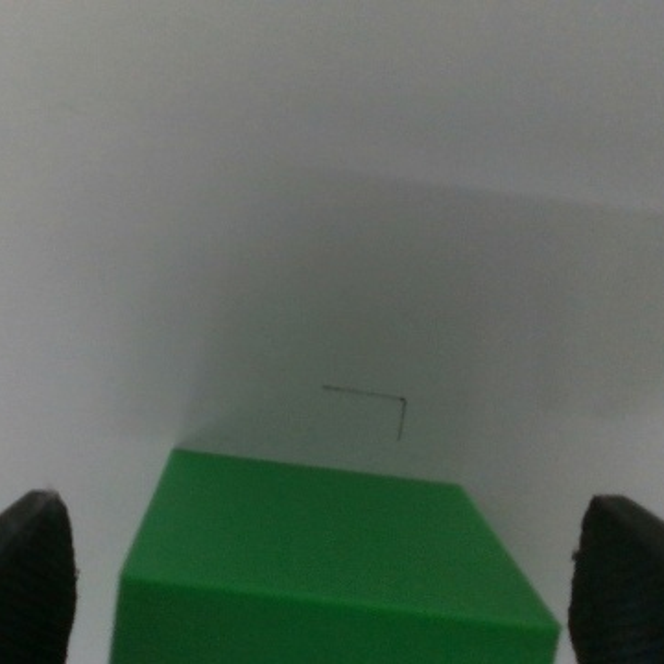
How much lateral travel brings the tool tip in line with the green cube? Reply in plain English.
The off-center distance of the green cube from the gripper centerline is 0.1 inches left.
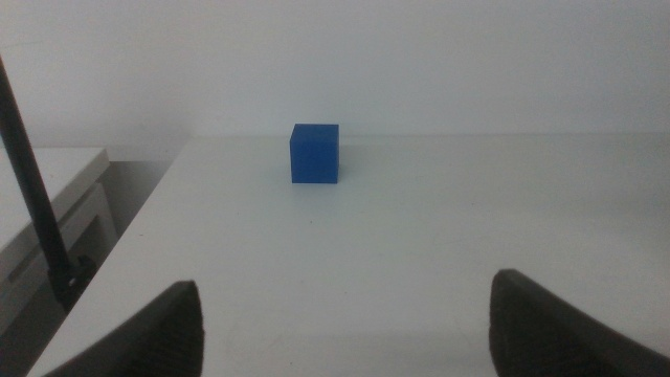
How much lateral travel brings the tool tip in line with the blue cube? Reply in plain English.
The off-center distance of the blue cube from the gripper centerline is 0.9 inches left.
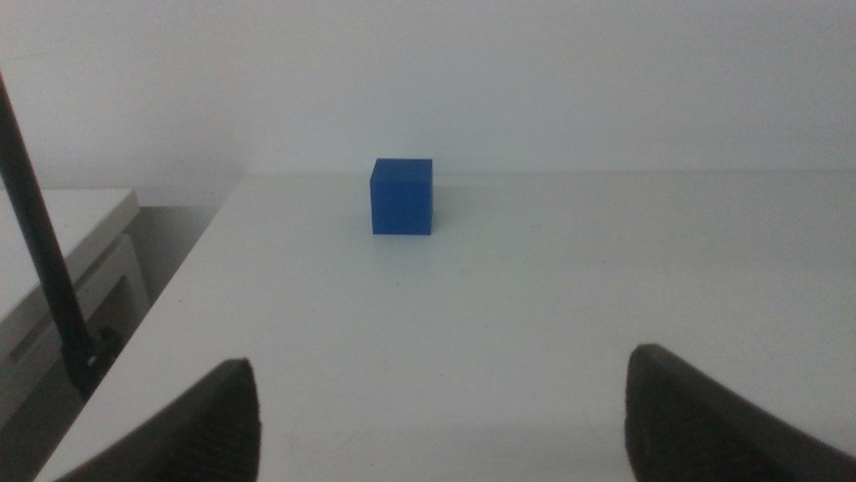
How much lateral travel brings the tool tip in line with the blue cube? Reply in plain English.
The off-center distance of the blue cube from the gripper centerline is 0.9 inches left.
